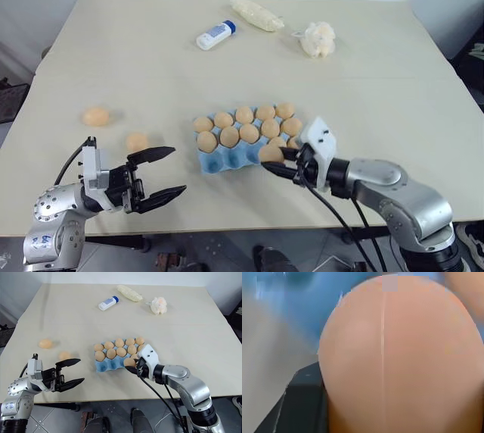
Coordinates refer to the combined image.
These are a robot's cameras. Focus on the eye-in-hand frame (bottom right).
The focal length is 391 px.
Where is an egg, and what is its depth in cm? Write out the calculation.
Pixel: (402, 383)
Endpoints: (326, 389), (483, 389)
Size in pixels = 483 - 326 = 157 px
Actual size: about 3.0 cm
Distance = focal length * actual size / size in pixels = 391 * 3.0 / 157 = 7.5 cm
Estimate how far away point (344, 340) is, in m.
0.074
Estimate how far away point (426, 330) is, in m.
0.073
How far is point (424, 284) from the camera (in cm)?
8.1
